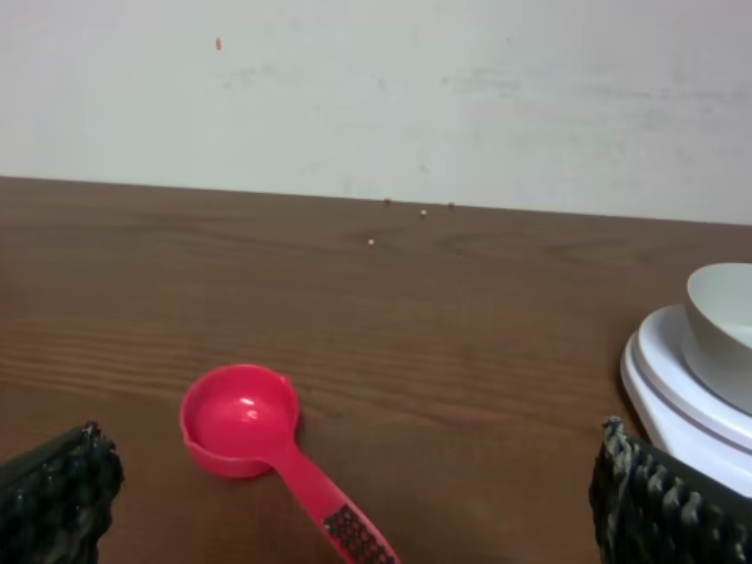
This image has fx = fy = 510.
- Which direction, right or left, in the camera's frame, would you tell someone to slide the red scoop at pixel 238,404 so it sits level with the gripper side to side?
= right
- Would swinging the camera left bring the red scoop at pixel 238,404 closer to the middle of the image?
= yes
